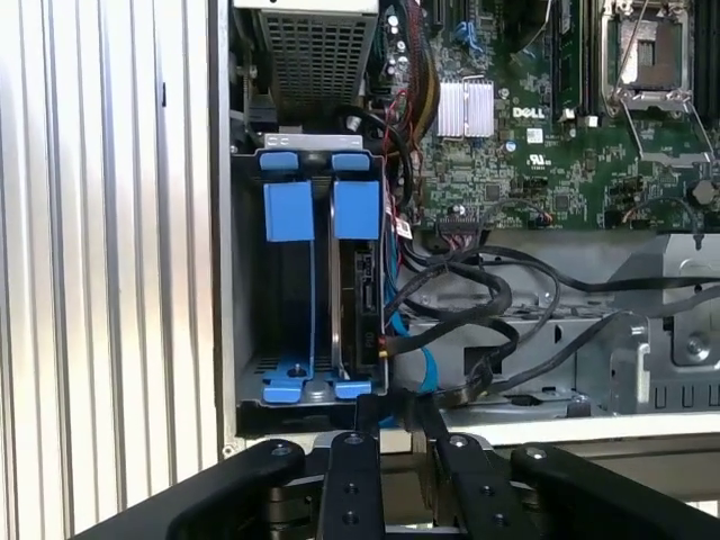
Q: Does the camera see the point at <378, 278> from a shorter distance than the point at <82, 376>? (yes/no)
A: yes
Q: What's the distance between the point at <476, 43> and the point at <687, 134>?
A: 7.8 in
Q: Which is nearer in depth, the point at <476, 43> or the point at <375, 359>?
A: the point at <375, 359>
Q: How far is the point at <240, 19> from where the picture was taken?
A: 7.7 in
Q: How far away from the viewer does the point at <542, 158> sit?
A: 14.1 in
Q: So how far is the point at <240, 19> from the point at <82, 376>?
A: 10.9 in
